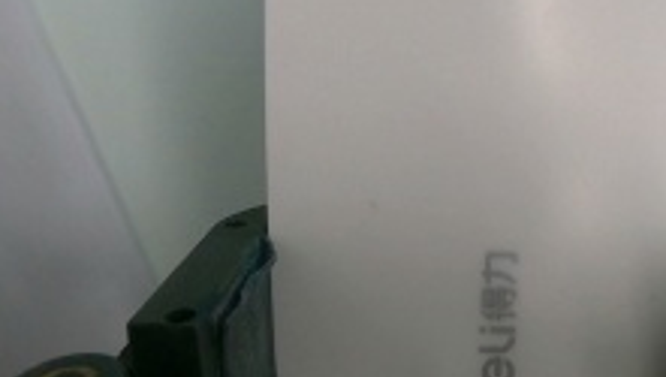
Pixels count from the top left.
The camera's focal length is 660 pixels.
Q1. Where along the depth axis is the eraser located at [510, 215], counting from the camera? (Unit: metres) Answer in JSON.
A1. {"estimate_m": 0.082}

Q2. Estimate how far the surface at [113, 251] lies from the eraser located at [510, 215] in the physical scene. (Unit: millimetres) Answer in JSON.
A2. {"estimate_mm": 77}

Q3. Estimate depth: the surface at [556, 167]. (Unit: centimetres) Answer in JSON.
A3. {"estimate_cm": 8.0}

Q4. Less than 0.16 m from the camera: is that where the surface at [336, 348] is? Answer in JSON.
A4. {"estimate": true}

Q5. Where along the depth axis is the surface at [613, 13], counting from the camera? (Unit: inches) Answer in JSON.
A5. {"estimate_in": 3.1}

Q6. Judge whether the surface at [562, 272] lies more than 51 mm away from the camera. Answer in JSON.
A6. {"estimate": true}

